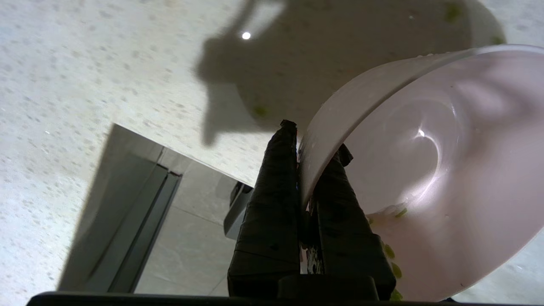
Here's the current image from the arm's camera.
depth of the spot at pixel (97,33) roughly 127 mm
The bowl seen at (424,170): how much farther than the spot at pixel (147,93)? roughly 27 mm
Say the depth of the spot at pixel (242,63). roughly 141 mm
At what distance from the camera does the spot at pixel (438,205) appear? roughly 170 mm
